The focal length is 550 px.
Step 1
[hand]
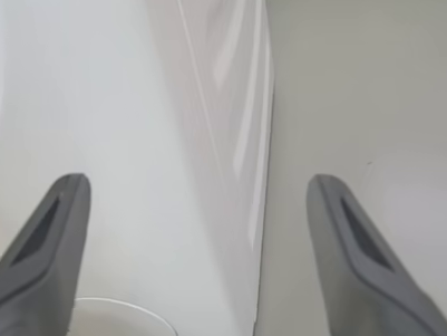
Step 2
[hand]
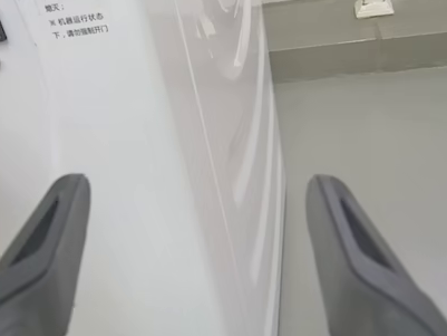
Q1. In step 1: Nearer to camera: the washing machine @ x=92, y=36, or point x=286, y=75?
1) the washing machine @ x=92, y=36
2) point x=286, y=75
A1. 1

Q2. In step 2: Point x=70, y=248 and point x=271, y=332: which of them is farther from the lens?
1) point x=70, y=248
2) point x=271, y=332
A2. 2

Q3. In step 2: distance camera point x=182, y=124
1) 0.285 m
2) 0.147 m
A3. 1

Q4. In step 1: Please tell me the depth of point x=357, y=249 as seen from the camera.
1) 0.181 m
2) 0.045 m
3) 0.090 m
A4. 3

